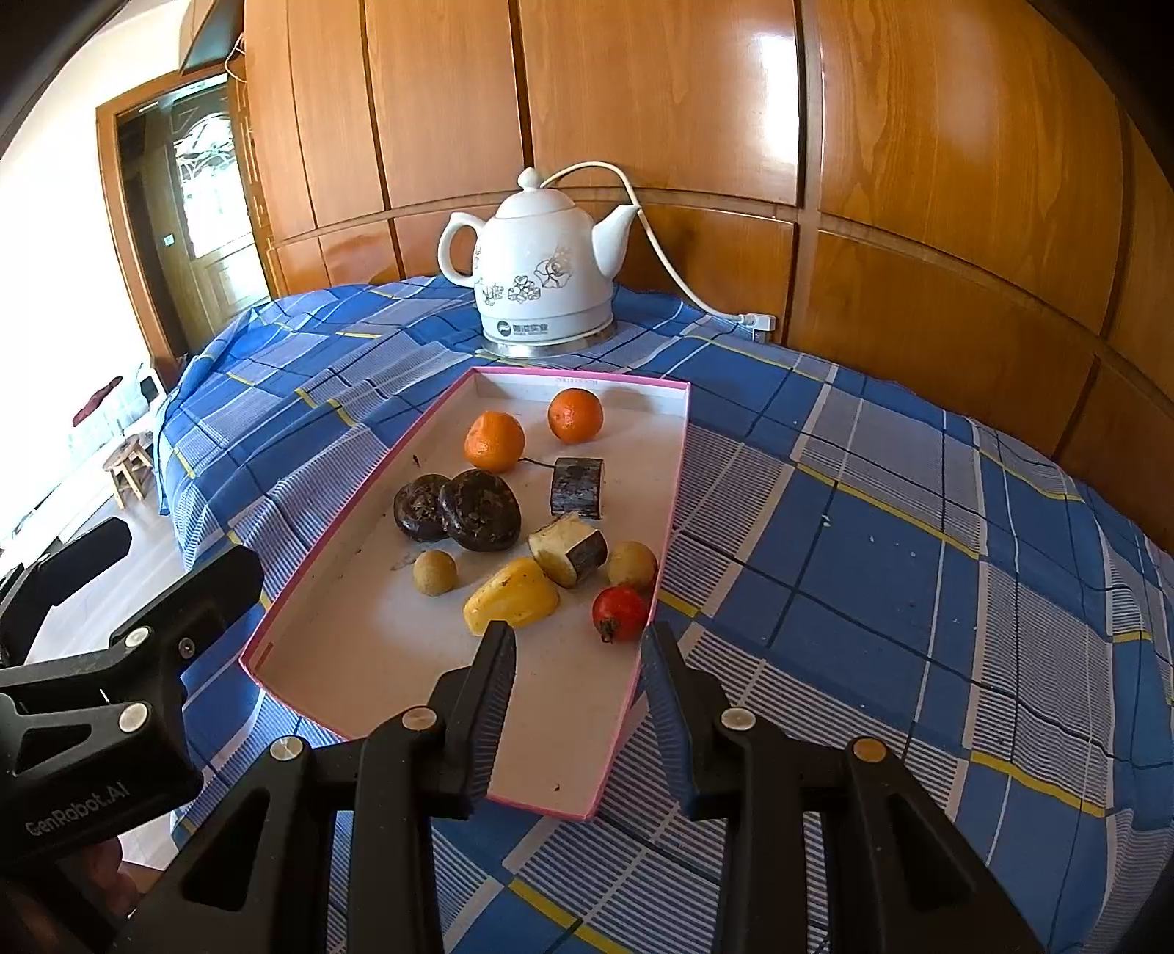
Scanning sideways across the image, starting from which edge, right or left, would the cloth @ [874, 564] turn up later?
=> Left.
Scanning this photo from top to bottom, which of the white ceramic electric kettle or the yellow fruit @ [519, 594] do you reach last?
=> The yellow fruit.
